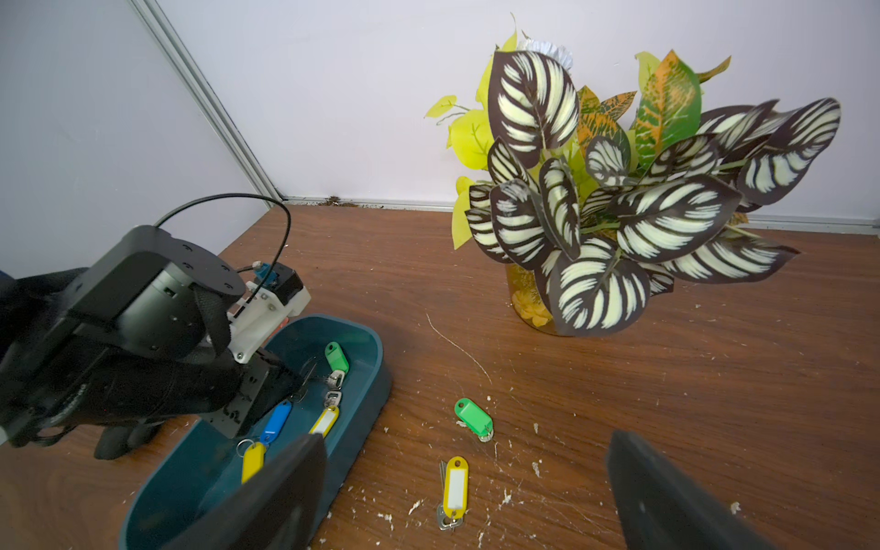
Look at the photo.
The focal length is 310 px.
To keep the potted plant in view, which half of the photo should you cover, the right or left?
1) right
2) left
2
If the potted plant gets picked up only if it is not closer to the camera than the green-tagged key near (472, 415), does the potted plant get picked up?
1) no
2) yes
1
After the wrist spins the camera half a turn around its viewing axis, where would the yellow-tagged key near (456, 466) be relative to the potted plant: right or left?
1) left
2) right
2
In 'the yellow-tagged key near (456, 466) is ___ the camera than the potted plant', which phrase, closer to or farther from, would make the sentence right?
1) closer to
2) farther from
2
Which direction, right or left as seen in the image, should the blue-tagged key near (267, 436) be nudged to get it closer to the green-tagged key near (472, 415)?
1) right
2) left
1
